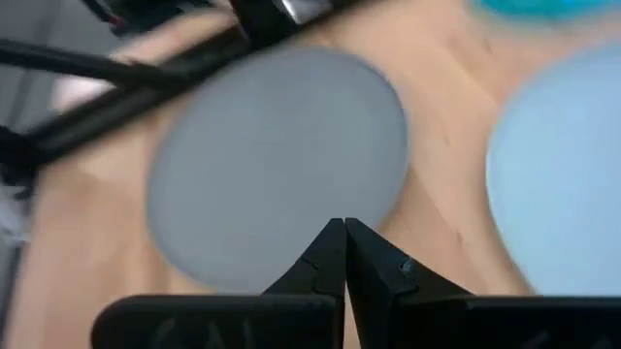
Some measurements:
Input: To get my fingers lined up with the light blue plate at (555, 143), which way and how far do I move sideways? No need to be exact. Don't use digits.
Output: Right: seventeen centimetres.
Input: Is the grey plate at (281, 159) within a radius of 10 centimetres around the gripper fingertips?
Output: No.
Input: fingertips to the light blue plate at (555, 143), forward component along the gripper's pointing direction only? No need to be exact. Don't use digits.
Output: Twelve centimetres.
